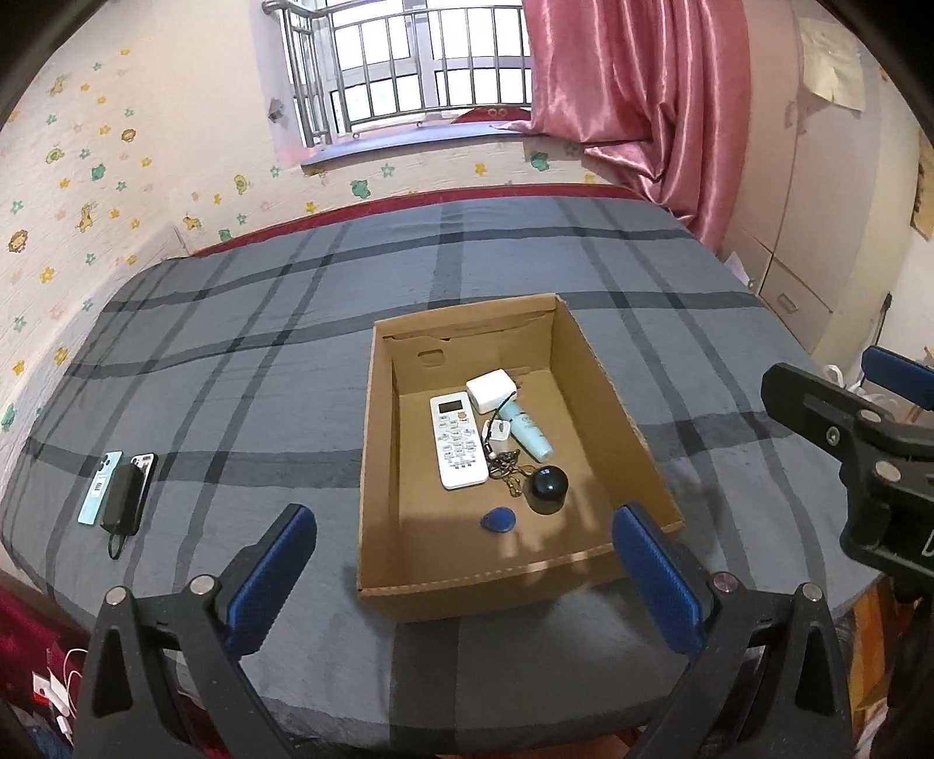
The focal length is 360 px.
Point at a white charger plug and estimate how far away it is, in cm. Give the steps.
Position in the image: (492, 390)
Endpoints: (471, 400), (513, 381)
Size in pixels = √((513 - 471)² + (400 - 381)²) = 46 px
Physical size ≈ 5.5 cm
Distance = focal length · physical size / size in pixels = 360 · 5.5 / 46 = 43.0 cm
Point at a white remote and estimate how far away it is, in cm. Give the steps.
Position in the image: (459, 441)
Endpoints: (435, 445), (480, 436)
Size in pixels = √((480 - 435)² + (445 - 436)²) = 46 px
Physical size ≈ 4.8 cm
Distance = focal length · physical size / size in pixels = 360 · 4.8 / 46 = 37.6 cm
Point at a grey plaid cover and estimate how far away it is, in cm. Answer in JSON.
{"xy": [234, 362], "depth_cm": 56.3}
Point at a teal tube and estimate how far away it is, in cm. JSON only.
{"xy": [529, 431], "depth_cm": 37.3}
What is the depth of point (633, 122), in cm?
90.1
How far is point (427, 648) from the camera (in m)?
0.251
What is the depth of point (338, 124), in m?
1.393
